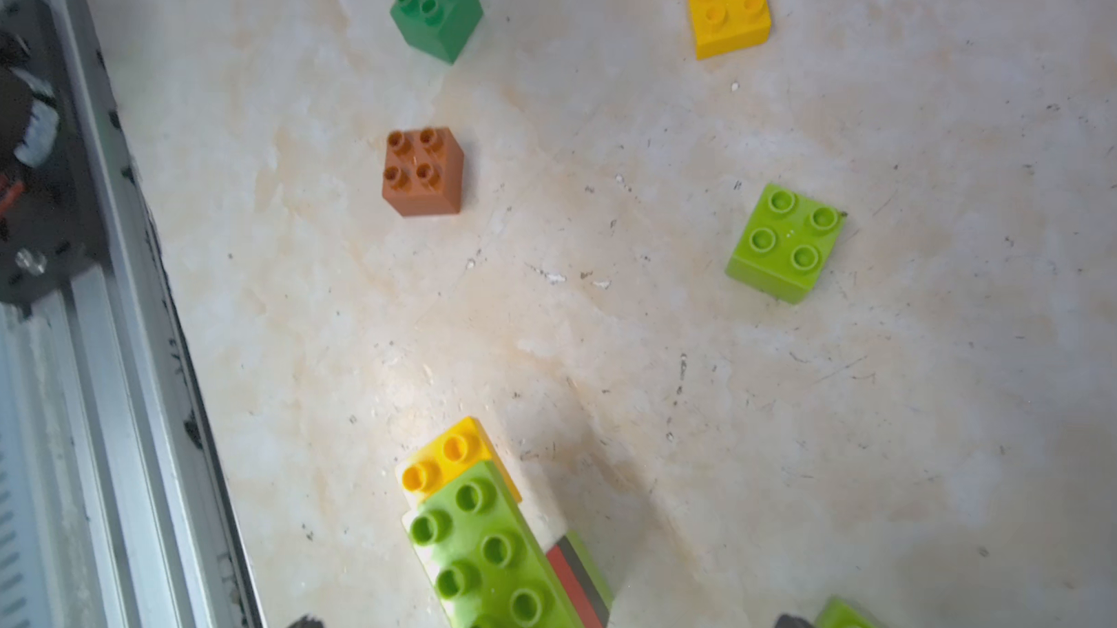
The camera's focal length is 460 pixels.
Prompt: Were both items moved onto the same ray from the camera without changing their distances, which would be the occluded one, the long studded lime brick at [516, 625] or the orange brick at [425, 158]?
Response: the orange brick

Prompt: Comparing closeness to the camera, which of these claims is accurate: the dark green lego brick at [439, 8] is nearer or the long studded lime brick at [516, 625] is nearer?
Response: the long studded lime brick is nearer

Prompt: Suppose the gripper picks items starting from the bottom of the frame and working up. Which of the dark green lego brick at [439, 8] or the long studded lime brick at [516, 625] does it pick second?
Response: the dark green lego brick

